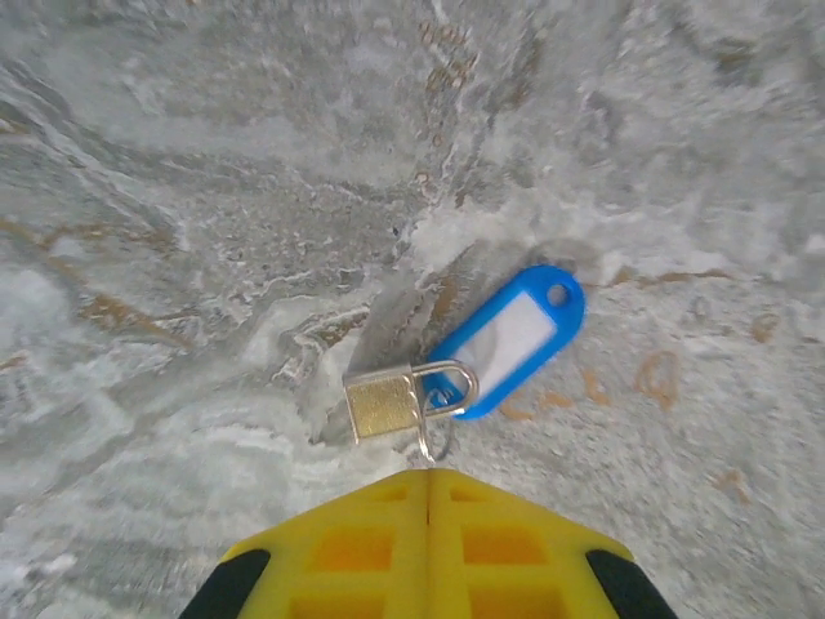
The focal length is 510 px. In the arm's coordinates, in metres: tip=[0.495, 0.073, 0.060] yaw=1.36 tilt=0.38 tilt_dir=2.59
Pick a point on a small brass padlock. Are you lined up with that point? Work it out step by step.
Small brass padlock: at (384, 399)
Spot straight below the gripper: (407, 435)
Offset right in the picture ~ -0.005 m
Offset up in the picture ~ 0.010 m
Picture right, in the arm's axes = (cos(yaw), sin(yaw)) = (cos(1.36), sin(1.36)) = (0.209, 0.978)
Picture up, in the arm's axes = (-sin(yaw), cos(yaw)) = (-0.978, 0.209)
Move = offset right * picture right + offset up * picture up = -0.005 * (0.209, 0.978) + 0.010 * (-0.978, 0.209) = (-0.011, -0.003) m
Goal = tip + move = (0.495, 0.073) + (-0.011, -0.003) = (0.484, 0.070) m
Length of the move = sqrt((-0.011)**2 + (-0.003)**2) = 0.011 m
Lined up (within 0.02 m)? 0.011 < 0.02, so yes
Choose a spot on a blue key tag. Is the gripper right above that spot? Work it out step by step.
Blue key tag: at (531, 319)
Spot straight below the gripper: (407, 435)
Offset right in the picture ~ 0.034 m
Offset up in the picture ~ 0.029 m
Picture right, in the arm's axes = (cos(yaw), sin(yaw)) = (cos(1.36), sin(1.36)) = (0.209, 0.978)
Picture up, in the arm's axes = (-sin(yaw), cos(yaw)) = (-0.978, 0.209)
Move = offset right * picture right + offset up * picture up = 0.034 * (0.209, 0.978) + 0.029 * (-0.978, 0.209) = (-0.021, 0.039) m
Goal = tip + move = (0.495, 0.073) + (-0.021, 0.039) = (0.474, 0.112) m
Length of the move = sqrt((-0.021)**2 + 0.039**2) = 0.044 m
Lined up (within 0.02 m)? 0.044 >= 0.02, so no
